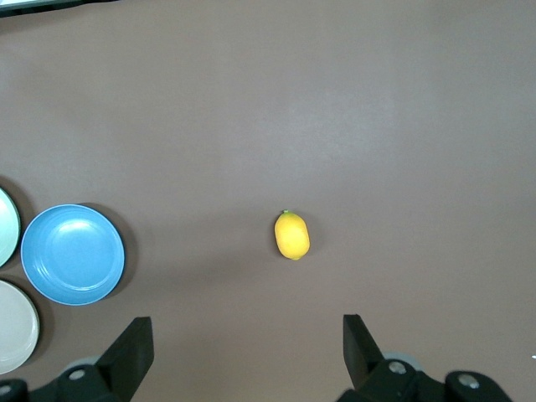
For the blue plate at [71, 249] to come late in a sideways sweep across the picture, which side should the sweep start on, right or left?
right
When packing a bag, which of the lemon or the blue plate at [71, 249] is the less bulky item to fit in?
the lemon
Would a sleeve tailored to the lemon be too loose on the blue plate at [71, 249]?
no
